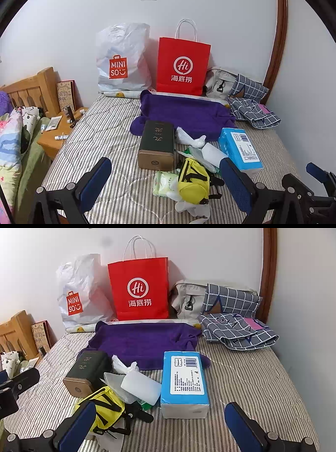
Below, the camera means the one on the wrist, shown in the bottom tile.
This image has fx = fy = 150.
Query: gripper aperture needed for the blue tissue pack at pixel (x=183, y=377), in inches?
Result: 3.5 in
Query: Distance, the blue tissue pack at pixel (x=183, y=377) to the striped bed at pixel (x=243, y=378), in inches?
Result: 7.7 in
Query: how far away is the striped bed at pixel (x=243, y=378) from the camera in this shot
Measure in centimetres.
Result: 37.4 cm
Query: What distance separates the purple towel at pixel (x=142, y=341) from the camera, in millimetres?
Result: 526 mm
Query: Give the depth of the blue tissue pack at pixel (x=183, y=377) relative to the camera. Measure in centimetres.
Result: 30.8 cm
